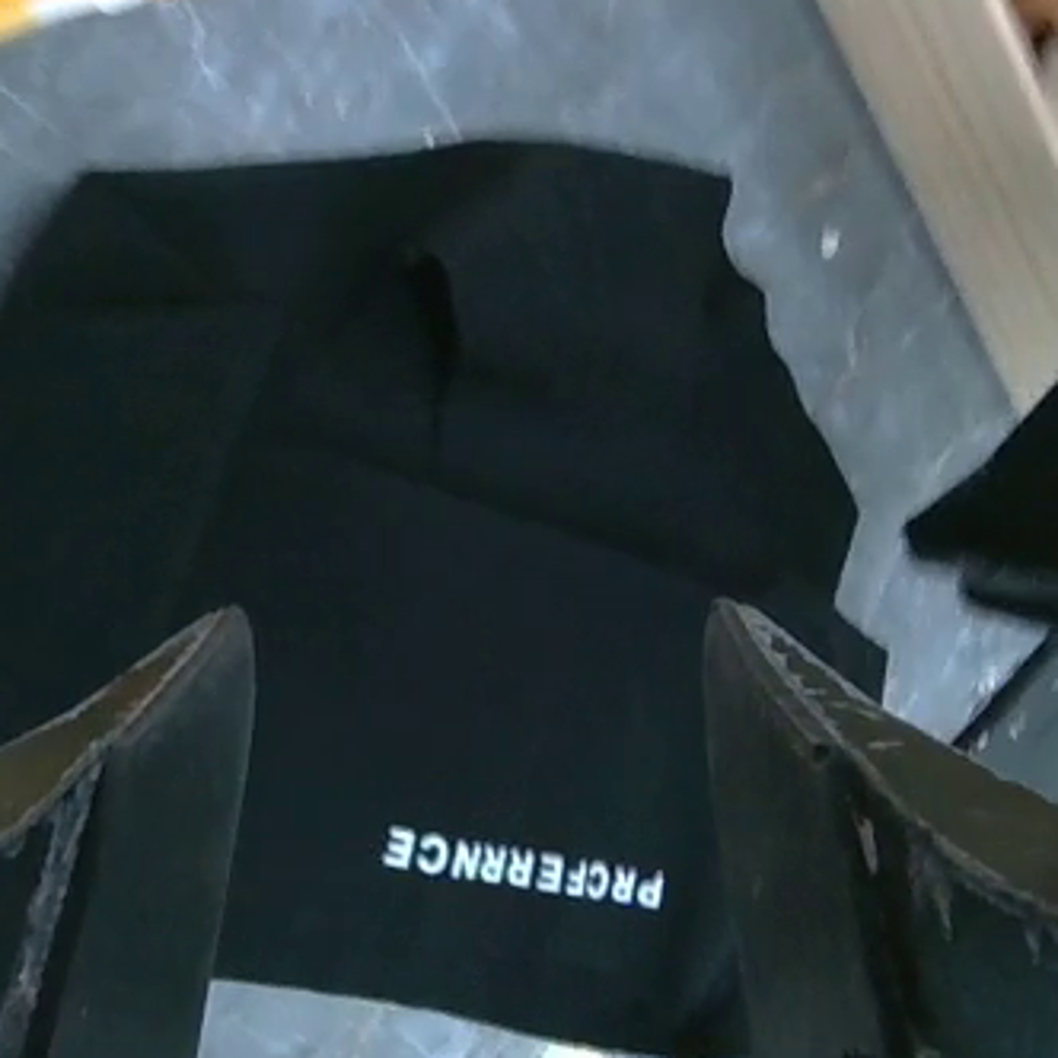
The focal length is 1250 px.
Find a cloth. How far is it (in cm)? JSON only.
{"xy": [447, 409], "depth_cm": 28.9}
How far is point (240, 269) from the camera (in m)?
0.27
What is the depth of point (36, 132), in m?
0.25
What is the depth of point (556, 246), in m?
0.30
